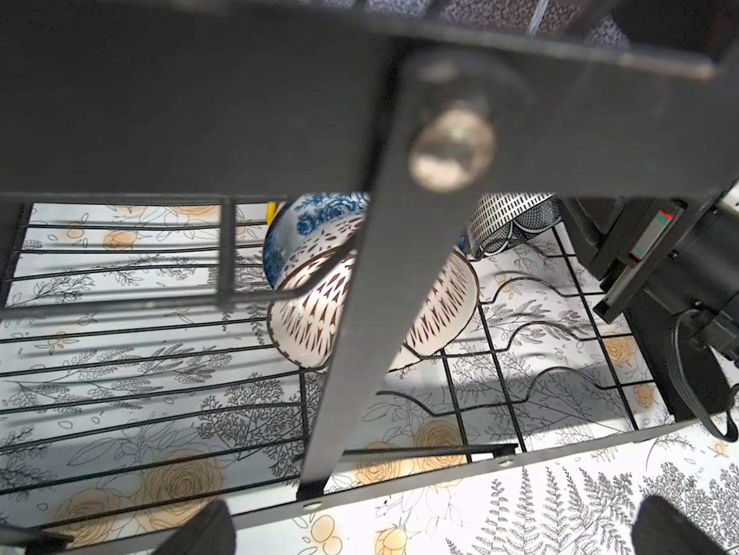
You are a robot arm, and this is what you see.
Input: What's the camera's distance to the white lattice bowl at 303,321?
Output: I'd say 9.0 inches.
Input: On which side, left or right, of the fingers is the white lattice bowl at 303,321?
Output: Going by the photo, left.
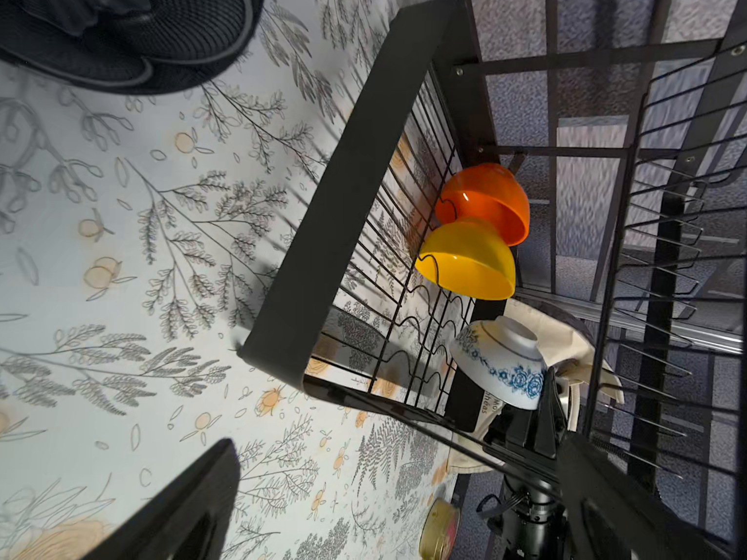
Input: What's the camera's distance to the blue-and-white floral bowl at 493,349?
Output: I'd say 13.2 inches.
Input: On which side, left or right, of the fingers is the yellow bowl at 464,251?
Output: Going by the photo, right.
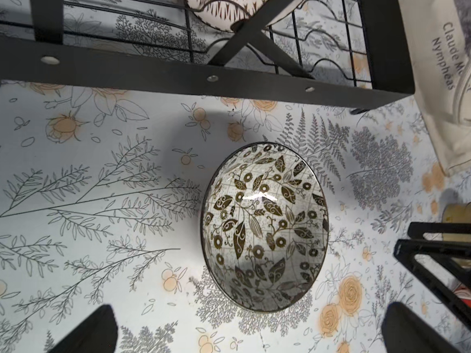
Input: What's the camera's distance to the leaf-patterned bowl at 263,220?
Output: I'd say 10.1 inches.
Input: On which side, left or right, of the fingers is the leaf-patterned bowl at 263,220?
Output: Going by the photo, right.
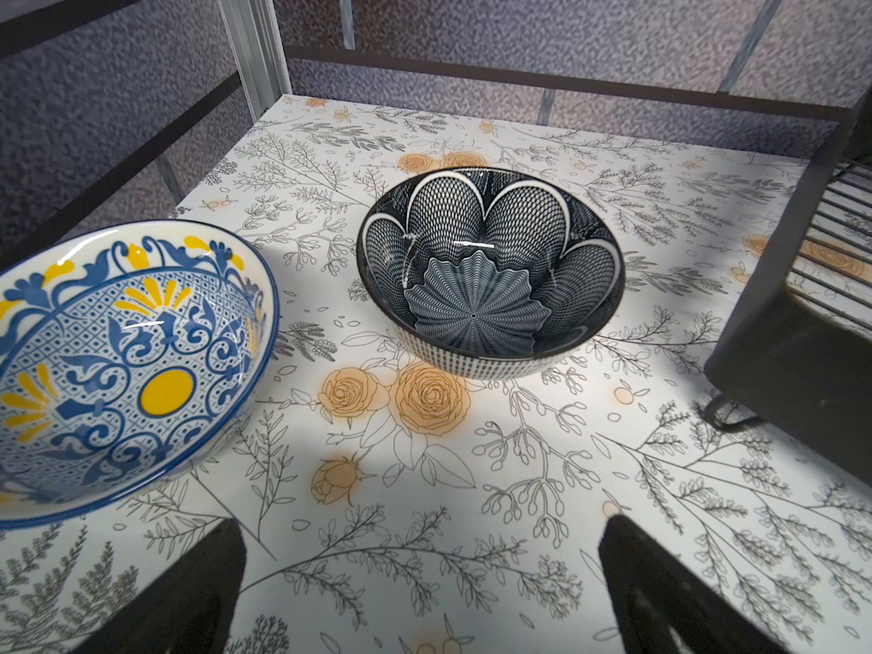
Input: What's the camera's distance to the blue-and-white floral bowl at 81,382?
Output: I'd say 6.4 inches.
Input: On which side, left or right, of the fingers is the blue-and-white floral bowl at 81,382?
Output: Going by the photo, left.
